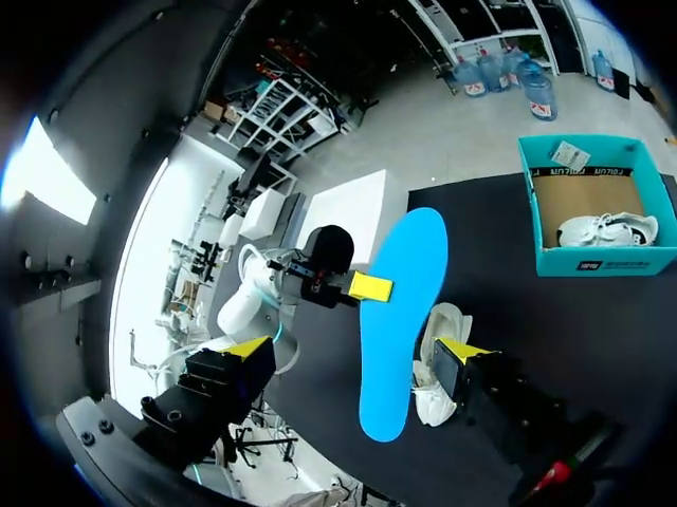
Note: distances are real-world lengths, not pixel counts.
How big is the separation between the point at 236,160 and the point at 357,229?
4.35 metres

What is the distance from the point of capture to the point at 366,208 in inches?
24.83

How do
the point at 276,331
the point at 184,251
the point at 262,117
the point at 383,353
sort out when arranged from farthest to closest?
the point at 262,117
the point at 184,251
the point at 276,331
the point at 383,353

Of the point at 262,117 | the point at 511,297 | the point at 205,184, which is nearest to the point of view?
the point at 511,297

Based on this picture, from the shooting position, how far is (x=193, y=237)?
2.99m

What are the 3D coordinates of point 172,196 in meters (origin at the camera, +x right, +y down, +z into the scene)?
(-3.680, -1.280, 3.254)

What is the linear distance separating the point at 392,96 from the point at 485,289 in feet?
10.90

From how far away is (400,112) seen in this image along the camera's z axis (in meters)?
2.34

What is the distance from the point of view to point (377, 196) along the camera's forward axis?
616 millimetres

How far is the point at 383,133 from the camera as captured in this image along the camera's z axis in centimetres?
239.8

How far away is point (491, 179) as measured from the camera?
53.3 centimetres

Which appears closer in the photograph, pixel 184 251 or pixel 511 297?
pixel 511 297

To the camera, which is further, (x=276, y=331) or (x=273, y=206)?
(x=273, y=206)

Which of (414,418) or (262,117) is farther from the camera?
(262,117)

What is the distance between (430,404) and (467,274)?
1.060 ft

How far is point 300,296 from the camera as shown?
281 millimetres

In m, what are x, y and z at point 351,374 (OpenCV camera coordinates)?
(-0.009, 0.355, 0.626)

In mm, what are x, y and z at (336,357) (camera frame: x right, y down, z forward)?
(-59, 326, 691)

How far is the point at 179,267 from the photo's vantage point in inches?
46.41

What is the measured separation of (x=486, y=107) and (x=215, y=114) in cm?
468.2

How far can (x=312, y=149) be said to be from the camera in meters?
3.76

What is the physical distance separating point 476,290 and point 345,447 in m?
0.61

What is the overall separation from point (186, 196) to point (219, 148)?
127.5 cm
